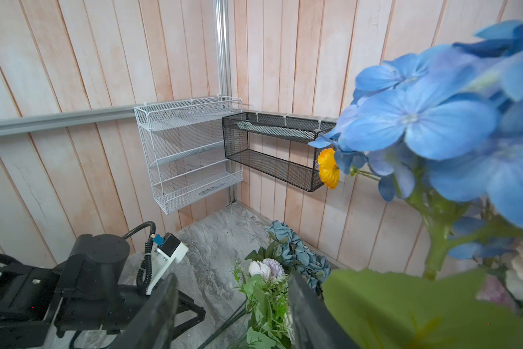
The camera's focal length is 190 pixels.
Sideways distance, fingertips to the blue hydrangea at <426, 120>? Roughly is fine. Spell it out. Seventy-nine millimetres to the right
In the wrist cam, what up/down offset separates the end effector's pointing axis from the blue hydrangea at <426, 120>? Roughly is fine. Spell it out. Sixty-nine millimetres up
